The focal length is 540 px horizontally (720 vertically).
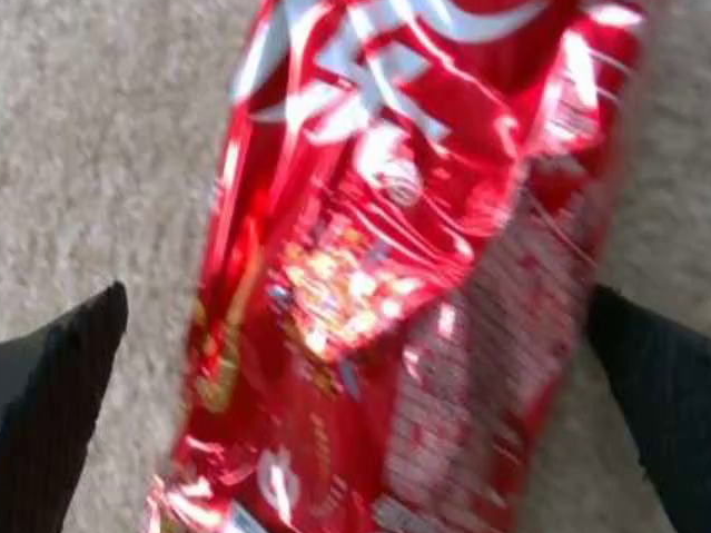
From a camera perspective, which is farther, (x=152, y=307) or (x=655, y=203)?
(x=152, y=307)

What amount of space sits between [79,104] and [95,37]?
0.01 m

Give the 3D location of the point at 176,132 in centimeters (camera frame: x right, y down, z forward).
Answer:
(-4.7, -2.6, 13.8)

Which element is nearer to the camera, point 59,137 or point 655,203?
point 655,203

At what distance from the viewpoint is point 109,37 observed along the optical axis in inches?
5.71

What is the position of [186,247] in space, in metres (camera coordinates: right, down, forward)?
(-0.043, -0.004, 0.135)

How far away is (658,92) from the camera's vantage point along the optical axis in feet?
0.36

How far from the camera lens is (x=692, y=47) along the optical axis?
4.25 inches

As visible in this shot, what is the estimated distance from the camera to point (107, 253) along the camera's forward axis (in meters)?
0.14

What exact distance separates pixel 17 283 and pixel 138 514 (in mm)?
64

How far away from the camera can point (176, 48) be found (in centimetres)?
13.9

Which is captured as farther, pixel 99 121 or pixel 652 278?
pixel 99 121

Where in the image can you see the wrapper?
[404, 294]

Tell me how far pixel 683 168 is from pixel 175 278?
0.11m

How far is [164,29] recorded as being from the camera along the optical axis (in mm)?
140

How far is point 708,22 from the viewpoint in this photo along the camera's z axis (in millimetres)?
108

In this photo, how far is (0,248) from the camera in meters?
0.15

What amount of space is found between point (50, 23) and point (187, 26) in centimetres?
4.7
